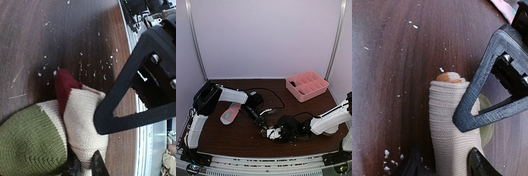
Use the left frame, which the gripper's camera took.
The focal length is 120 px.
Prompt: Find the gripper-frame vertical offset from the pointing axis to the beige sock at (84, 121).
[1] up 3.8cm
[2] down 3.8cm
Response: 1

